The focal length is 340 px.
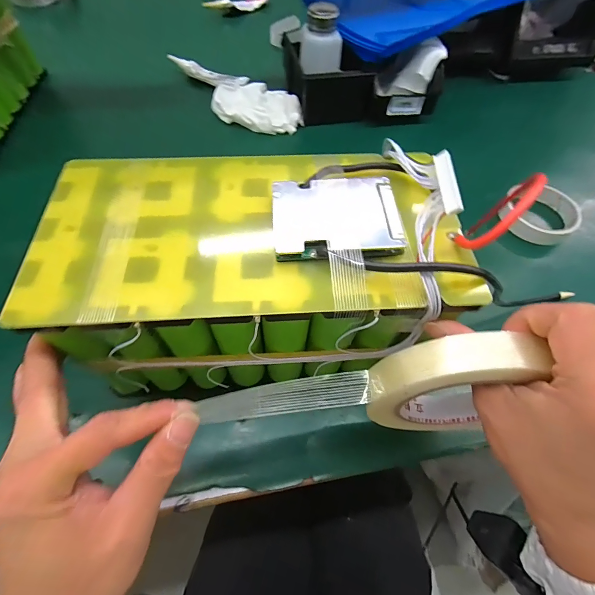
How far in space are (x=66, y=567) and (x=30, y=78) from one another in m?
0.701

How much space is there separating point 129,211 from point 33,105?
50.7cm

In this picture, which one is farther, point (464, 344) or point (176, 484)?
point (176, 484)

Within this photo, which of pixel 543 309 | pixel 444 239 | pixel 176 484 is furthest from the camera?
pixel 176 484

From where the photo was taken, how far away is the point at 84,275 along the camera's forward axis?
201mm

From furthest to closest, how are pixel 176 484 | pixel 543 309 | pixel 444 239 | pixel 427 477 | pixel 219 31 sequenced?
pixel 427 477 > pixel 219 31 > pixel 176 484 > pixel 444 239 > pixel 543 309

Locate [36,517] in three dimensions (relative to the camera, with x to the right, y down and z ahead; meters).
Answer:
(-0.115, 0.097, 0.148)

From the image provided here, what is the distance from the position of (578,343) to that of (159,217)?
0.807 ft

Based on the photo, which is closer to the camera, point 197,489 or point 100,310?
point 100,310

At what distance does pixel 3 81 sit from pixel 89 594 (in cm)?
65.3

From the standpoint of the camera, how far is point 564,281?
41.1cm

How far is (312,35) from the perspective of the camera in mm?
447

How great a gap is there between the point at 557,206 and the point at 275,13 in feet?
2.241

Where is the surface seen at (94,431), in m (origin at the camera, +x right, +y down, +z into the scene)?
(-0.099, 0.066, 0.164)

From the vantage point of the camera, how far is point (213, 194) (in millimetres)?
238

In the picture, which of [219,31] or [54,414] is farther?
[219,31]

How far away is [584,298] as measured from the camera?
393 millimetres

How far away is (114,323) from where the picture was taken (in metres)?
0.185

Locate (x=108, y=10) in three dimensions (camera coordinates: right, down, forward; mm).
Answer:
(-405, -614, 716)

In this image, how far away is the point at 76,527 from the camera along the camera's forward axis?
153mm

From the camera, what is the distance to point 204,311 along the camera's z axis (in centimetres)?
19.1

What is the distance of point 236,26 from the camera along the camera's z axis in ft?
2.331

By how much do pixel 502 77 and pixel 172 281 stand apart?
2.309 ft
